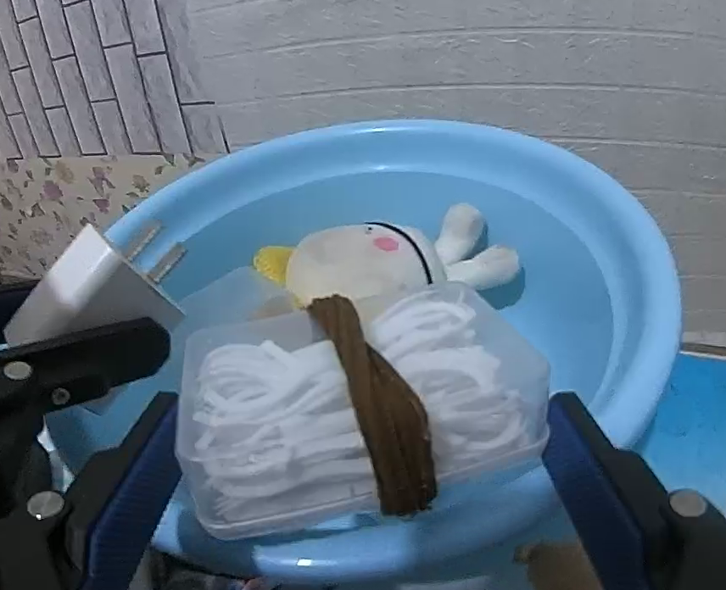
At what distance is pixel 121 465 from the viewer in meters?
0.084

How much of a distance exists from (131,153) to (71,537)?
0.944 metres

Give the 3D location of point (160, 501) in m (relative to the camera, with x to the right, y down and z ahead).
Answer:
(-0.040, 0.042, 0.093)

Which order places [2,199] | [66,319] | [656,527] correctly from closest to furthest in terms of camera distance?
[656,527]
[66,319]
[2,199]

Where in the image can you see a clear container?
(237, 295)

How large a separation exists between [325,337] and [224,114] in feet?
2.416

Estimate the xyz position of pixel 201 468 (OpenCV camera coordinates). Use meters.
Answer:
(-0.032, 0.035, 0.097)

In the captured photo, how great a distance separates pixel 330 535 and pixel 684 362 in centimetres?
22.3

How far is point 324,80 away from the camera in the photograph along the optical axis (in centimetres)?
68.0

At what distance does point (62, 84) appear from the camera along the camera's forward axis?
31.74 inches

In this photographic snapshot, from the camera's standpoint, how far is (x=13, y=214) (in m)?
1.130

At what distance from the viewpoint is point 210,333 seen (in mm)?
128

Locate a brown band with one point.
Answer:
[389, 425]

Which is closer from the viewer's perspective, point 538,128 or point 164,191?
point 164,191

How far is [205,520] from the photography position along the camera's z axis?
9.8cm

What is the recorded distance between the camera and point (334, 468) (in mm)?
99

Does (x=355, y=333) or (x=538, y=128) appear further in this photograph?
(x=538, y=128)

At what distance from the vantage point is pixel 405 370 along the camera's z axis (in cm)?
11.1

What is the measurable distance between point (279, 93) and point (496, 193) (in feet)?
1.778
